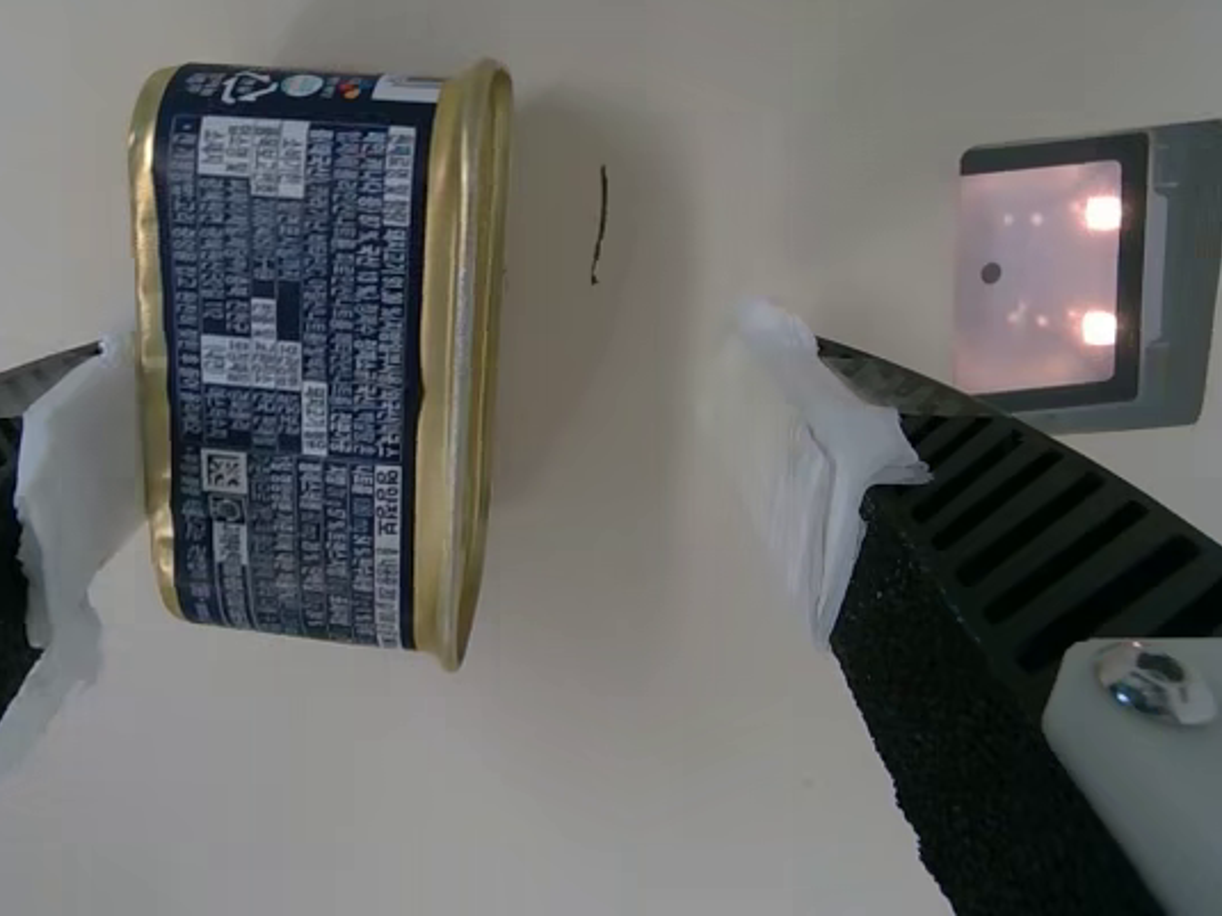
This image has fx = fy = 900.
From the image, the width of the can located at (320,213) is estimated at 5.2 cm.
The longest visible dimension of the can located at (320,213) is 8.7 cm.
